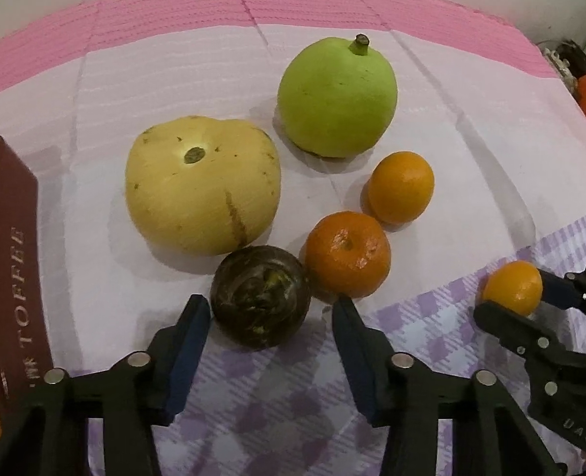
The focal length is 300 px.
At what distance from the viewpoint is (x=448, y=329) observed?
0.471 ft

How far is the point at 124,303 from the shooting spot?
0.395 feet

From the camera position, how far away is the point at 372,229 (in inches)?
4.80

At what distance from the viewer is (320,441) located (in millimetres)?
113

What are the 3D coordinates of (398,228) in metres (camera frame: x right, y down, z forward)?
(0.059, -0.005, 0.160)

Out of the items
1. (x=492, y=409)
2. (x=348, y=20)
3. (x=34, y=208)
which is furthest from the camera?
(x=348, y=20)

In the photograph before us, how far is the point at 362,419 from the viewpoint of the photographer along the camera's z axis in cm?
11.9

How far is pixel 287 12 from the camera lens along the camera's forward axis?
22.9 centimetres

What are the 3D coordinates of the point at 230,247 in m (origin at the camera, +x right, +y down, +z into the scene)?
(-0.023, 0.004, 0.109)

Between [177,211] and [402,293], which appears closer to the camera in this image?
[177,211]

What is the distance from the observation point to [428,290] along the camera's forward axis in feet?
0.491

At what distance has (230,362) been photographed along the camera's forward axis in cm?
12.0

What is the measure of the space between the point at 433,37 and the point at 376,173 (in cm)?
27.0

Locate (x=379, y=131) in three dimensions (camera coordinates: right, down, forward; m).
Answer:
(0.045, -0.054, 0.142)

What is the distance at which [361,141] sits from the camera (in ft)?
0.472

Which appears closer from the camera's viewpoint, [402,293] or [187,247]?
[187,247]

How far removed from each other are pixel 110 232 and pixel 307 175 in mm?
110

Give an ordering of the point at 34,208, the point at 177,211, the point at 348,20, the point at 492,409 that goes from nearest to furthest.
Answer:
the point at 492,409 < the point at 177,211 < the point at 34,208 < the point at 348,20

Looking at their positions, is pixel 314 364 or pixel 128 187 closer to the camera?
pixel 128 187

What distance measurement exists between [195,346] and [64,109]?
19.2cm

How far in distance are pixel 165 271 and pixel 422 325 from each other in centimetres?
13.2

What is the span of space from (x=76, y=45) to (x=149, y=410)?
0.301 meters

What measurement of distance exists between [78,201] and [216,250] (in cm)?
9.6
